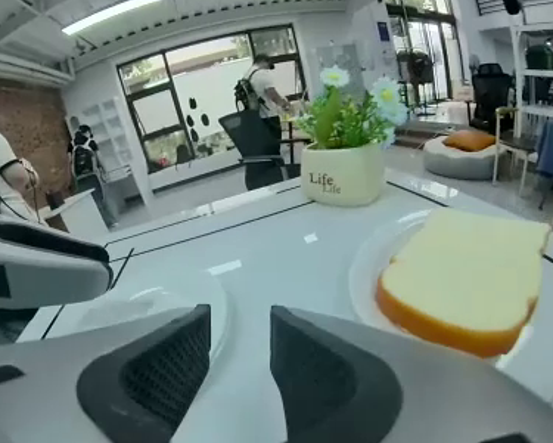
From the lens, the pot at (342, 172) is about 28.2 centimeters away.
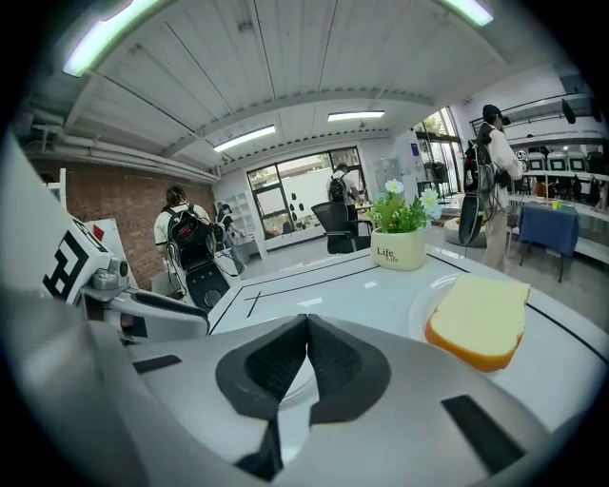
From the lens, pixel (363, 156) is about 360.0 centimeters away.
